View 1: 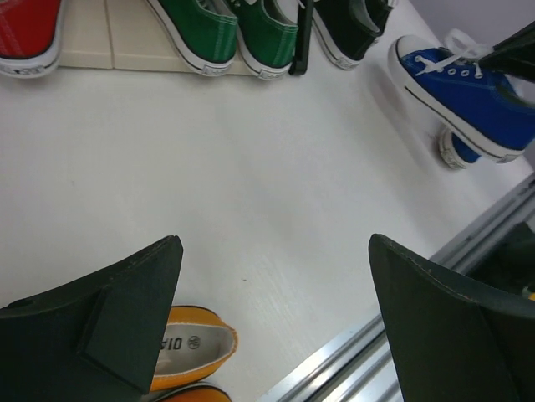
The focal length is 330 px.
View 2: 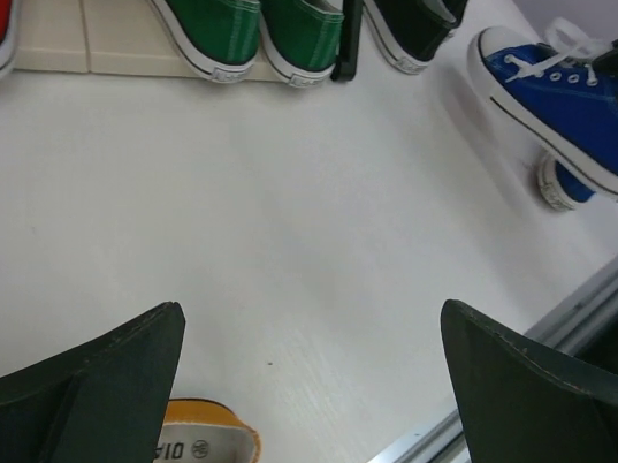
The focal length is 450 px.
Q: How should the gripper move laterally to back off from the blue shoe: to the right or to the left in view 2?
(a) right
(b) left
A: b
